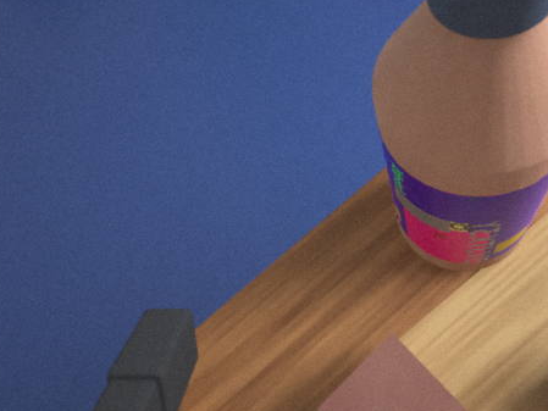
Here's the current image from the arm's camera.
Input: For a straight-on approach to the spot at pixel (436, 181), what lateral and vertical repositioning does the gripper need first?
A) 21 millimetres left; 15 millimetres up
B) 21 millimetres right; 15 millimetres up
Output: B
Input: how far to the bottle at (482, 82) from gripper tips in each direction
A) 26 millimetres left; 47 millimetres up; 35 millimetres forward
B) 26 millimetres left; 47 millimetres down; 35 millimetres forward
C) 26 millimetres right; 47 millimetres down; 35 millimetres forward
D) 26 millimetres right; 47 millimetres up; 35 millimetres forward
Output: D
Input: fingers to the spot at pixel (459, 27) how far
A) 69 millimetres
B) 131 millimetres
Output: A
Input: How much approach distance remains between the fingertips and the spot at pixel (436, 181)?
A) 16 millimetres
B) 9 millimetres
C) 52 millimetres
D) 29 millimetres
Output: C
